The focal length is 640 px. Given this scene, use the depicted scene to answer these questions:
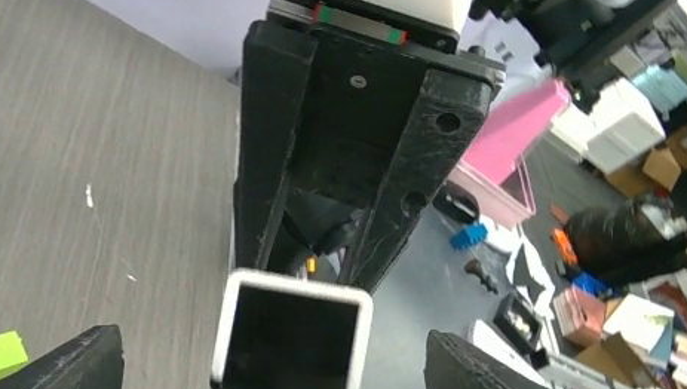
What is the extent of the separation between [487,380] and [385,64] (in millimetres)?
125

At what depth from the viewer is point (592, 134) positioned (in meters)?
4.189

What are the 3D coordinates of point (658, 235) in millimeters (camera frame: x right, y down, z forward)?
(1487, 202, 3185)

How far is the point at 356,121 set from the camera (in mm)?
234

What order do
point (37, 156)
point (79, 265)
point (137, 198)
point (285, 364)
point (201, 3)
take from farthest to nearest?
point (201, 3), point (137, 198), point (37, 156), point (79, 265), point (285, 364)

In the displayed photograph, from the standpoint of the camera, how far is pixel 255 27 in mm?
202

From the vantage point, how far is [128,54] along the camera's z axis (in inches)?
29.43

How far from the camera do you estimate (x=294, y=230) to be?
2.063 feet

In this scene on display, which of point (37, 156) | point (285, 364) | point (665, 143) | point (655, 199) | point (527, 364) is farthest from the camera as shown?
point (665, 143)

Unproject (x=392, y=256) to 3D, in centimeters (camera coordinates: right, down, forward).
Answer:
(1.7, 2.3, 23.4)

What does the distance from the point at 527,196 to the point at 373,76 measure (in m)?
0.988

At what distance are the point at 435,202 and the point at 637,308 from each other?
1.825 m

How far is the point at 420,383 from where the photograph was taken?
74.1 centimetres

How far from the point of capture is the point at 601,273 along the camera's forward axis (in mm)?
3384

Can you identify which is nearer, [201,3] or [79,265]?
[79,265]

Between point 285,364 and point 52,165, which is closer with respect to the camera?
point 285,364

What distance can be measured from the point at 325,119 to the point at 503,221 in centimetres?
90.2

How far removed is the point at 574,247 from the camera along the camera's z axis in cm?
349.1

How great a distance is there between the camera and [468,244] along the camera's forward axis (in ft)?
3.198

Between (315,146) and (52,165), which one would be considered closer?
(315,146)

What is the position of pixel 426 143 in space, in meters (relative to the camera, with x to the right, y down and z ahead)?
(0.026, -0.016, 0.210)

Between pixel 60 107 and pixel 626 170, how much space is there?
4.288 m

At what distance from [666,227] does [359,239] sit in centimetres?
336.6
